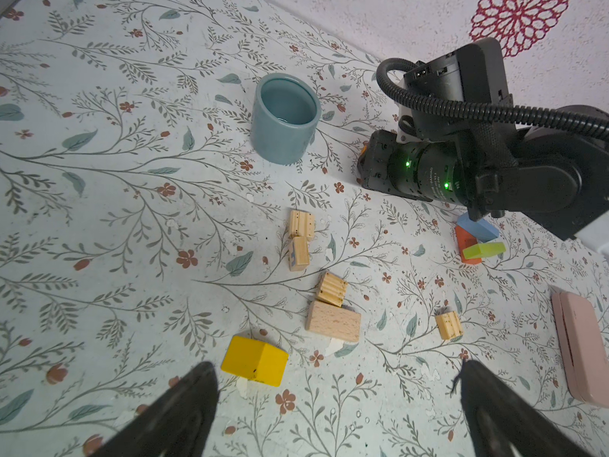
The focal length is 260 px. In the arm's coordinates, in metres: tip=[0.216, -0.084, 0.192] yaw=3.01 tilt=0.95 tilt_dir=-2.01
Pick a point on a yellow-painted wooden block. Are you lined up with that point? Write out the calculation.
Yellow-painted wooden block: pixel (254, 361)
Spot straight below the gripper: (266, 363)
Gap right in the picture ≈ -0.010 m
Gap up in the picture ≈ 0.002 m
Picture right, in the arm's axes = (cos(yaw), sin(yaw)) = (cos(3.01), sin(3.01)) = (-0.991, 0.131)
Picture up, in the arm's axes = (-sin(yaw), cos(yaw)) = (-0.131, -0.991)
Move = gap right × picture right + gap up × picture up = -0.010 × (-0.991, 0.131) + 0.002 × (-0.131, -0.991) = (0.010, -0.003) m
New position = tip + move = (0.216, -0.084) + (0.010, -0.003) = (0.226, -0.087) m
Distance to move = √(0.010² + (-0.003)²) = 0.010 m
Lined up (within 0.02 m)? 0.010 < 0.02, so yes
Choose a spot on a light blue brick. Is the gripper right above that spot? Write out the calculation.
Light blue brick: pixel (479, 229)
Spot straight below the gripper: (266, 363)
Gap right in the picture ≈ 0.315 m
Gap up in the picture ≈ 0.173 m
Picture right, in the arm's axes = (cos(yaw), sin(yaw)) = (cos(3.01), sin(3.01)) = (-0.991, 0.131)
Picture up, in the arm's axes = (-sin(yaw), cos(yaw)) = (-0.131, -0.991)
Move = gap right × picture right + gap up × picture up = 0.315 × (-0.991, 0.131) + 0.173 × (-0.131, -0.991) = (-0.335, -0.130) m
New position = tip + move = (0.216, -0.084) + (-0.335, -0.130) = (-0.119, -0.214) m
Distance to move = √((-0.335)² + (-0.130)²) = 0.359 m
Lined up (within 0.02 m)? 0.359 ≥ 0.02, so no
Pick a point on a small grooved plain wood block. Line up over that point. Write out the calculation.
Small grooved plain wood block: pixel (332, 289)
Spot straight below the gripper: (266, 363)
Gap right in the picture ≈ 0.067 m
Gap up in the picture ≈ 0.069 m
Picture right, in the arm's axes = (cos(yaw), sin(yaw)) = (cos(3.01), sin(3.01)) = (-0.991, 0.131)
Picture up, in the arm's axes = (-sin(yaw), cos(yaw)) = (-0.131, -0.991)
Move = gap right × picture right + gap up × picture up = 0.067 × (-0.991, 0.131) + 0.069 × (-0.131, -0.991) = (-0.075, -0.060) m
New position = tip + move = (0.216, -0.084) + (-0.075, -0.060) = (0.141, -0.144) m
Distance to move = √((-0.075)² + (-0.060)²) = 0.096 m
Lined up before moving (within 0.02 m)? 0.096 ≥ 0.02, so no
